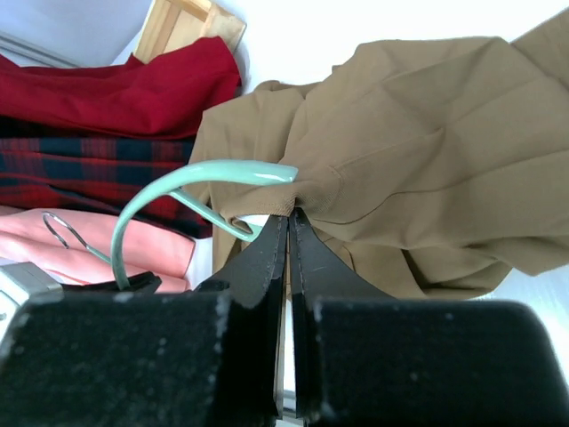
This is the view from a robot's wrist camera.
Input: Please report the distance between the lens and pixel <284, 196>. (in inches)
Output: It's 5.4 inches away.
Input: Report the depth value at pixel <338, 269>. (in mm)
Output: 84 millimeters, roughly.
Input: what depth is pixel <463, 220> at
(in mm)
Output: Around 254 millimeters.
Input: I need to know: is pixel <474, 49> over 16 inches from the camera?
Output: no
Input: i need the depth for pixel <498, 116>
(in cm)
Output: 25.2 centimeters, roughly.
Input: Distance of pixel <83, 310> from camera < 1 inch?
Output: no
